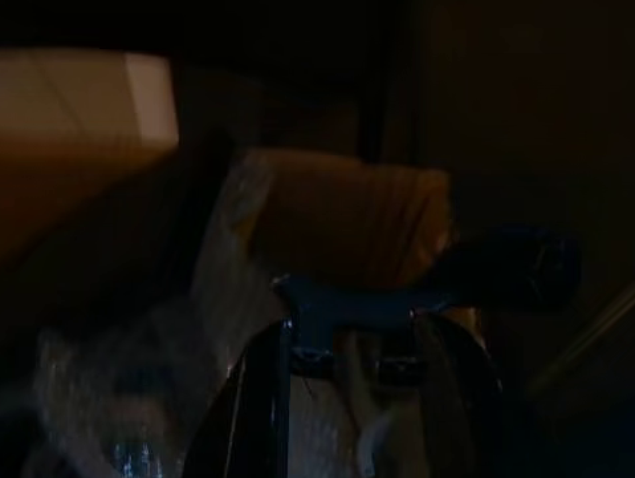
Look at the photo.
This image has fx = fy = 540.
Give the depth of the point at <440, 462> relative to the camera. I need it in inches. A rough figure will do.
Looks like 3 in.
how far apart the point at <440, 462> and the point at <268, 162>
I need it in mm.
My estimate is 250 mm.
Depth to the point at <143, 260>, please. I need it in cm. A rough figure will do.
19 cm or so.
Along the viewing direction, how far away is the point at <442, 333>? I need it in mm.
Close to 104 mm.
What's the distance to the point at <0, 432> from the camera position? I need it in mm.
Around 274 mm.
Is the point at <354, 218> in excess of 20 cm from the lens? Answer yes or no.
yes
